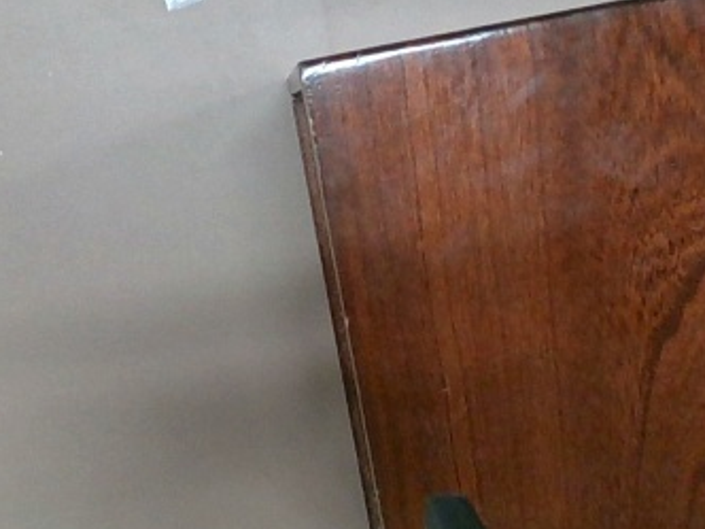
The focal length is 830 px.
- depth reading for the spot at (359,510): 60.2 cm.
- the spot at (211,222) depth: 55.2 cm.
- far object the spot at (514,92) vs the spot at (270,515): The spot at (270,515).
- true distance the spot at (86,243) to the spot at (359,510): 27.0 cm.
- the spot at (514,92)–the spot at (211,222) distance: 26.3 cm.
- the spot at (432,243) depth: 35.8 cm.
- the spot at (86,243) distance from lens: 54.5 cm.
